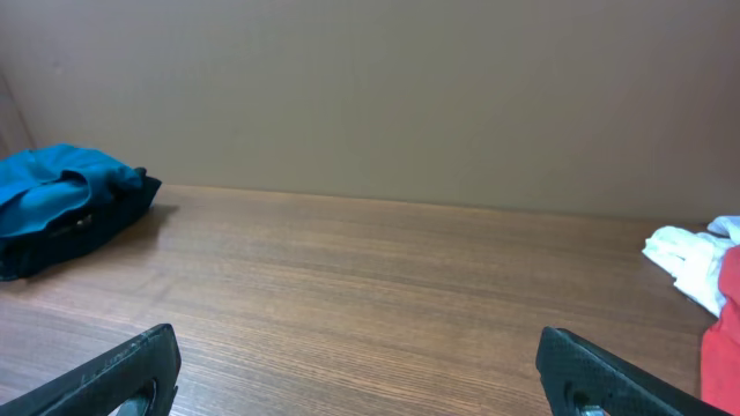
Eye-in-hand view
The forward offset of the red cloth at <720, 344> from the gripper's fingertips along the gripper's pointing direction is 17.3 cm.
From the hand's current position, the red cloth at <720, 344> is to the right.
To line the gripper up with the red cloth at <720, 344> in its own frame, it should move 30.4 cm to the right and 17.0 cm down.
